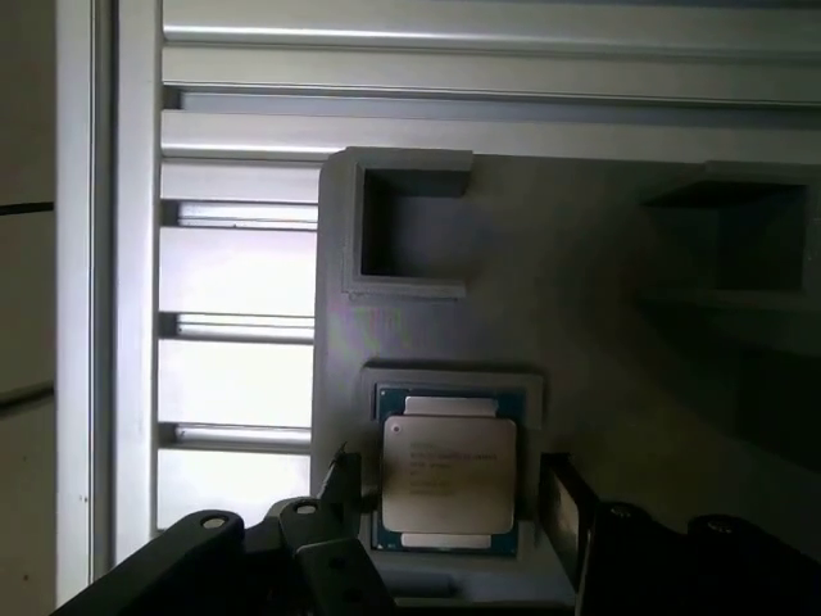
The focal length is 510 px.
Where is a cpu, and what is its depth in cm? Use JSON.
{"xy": [450, 478], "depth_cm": 15.9}
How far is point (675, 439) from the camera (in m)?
0.17
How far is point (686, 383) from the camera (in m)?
0.17
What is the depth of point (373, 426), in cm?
16.6
